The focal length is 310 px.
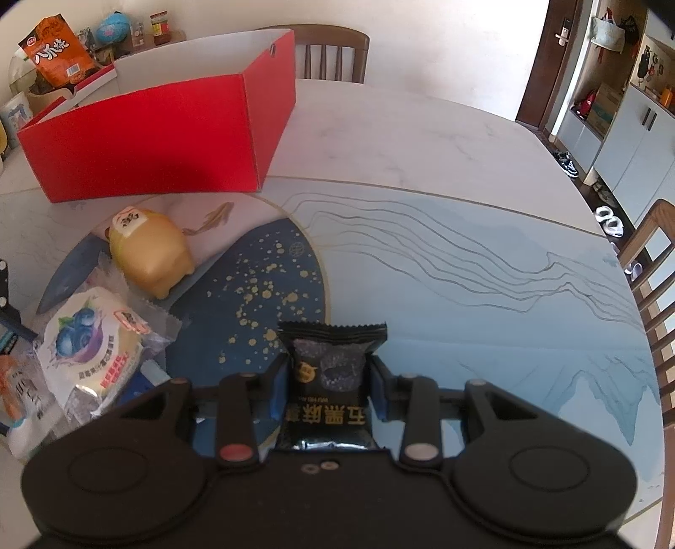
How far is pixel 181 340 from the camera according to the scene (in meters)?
0.174

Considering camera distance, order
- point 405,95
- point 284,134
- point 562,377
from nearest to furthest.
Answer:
point 562,377 → point 284,134 → point 405,95

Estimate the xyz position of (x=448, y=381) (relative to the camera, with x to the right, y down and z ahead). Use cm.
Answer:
(6.8, 5.3, 16.7)

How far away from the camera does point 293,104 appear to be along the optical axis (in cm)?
35.5

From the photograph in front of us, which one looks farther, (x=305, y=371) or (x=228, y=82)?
(x=228, y=82)

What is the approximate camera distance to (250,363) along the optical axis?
0.169 metres

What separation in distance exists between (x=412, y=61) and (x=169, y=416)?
1172mm

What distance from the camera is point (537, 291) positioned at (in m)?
0.207

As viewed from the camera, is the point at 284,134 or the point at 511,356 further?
the point at 284,134

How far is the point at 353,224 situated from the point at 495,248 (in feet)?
0.387

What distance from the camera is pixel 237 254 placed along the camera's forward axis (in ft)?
0.704

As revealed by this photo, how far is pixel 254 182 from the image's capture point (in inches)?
9.63

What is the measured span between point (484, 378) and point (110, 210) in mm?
342

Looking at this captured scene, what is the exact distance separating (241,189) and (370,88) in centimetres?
31.6

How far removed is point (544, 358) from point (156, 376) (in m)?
0.245

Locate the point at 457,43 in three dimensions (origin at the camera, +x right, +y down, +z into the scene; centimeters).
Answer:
(42.9, -82.8, 74.9)

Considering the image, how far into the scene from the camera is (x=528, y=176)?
0.306 meters

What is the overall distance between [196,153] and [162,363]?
0.161m

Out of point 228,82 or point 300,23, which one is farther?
point 300,23

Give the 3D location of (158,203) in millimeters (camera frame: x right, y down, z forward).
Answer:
(-156, -78, 247)

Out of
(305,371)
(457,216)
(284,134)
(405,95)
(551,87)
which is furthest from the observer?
(551,87)

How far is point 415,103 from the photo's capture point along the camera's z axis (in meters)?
0.394

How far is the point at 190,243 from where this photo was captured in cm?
21.9
